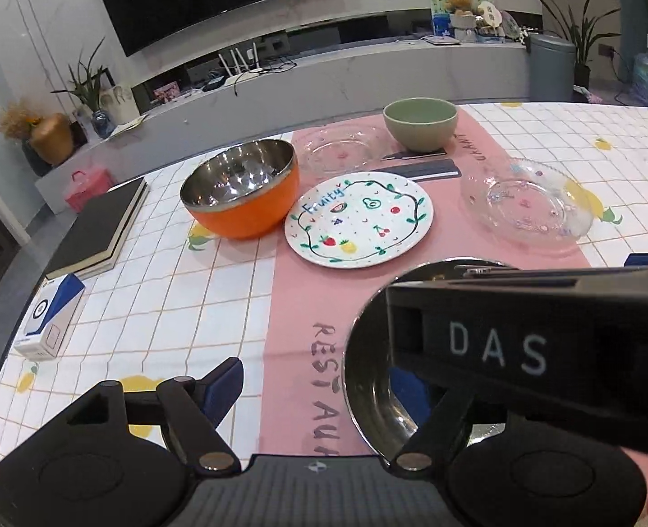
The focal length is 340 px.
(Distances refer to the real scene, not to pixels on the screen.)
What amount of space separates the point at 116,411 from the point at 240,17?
1.874 meters

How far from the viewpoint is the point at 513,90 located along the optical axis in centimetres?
140.1

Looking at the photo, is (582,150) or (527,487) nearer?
(527,487)

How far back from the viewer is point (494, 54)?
4.202 ft

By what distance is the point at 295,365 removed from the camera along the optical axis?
23.5 centimetres

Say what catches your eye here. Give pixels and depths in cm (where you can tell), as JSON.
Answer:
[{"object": "black book", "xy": [98, 225], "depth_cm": 43.1}, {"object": "blue-and-white box", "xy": [51, 316], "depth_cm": 30.3}, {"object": "black housing marked DAS", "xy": [495, 352]}]

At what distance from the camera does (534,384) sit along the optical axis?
49 millimetres

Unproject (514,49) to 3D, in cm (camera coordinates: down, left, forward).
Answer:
(-109.0, -95.7, 124.3)

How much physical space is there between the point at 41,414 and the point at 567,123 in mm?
831

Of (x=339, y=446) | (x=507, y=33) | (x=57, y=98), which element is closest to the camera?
(x=339, y=446)

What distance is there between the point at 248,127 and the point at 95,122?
3.104ft

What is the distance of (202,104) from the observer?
1.463m

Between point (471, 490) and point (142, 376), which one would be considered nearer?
point (471, 490)

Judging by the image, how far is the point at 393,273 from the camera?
0.275 meters

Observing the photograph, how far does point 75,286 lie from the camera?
35.3 centimetres

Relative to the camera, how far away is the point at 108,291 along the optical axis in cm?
35.2

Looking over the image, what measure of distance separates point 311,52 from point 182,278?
163.8 cm

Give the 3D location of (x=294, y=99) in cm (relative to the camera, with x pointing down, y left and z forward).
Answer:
(-79.2, 13.6, 148.3)
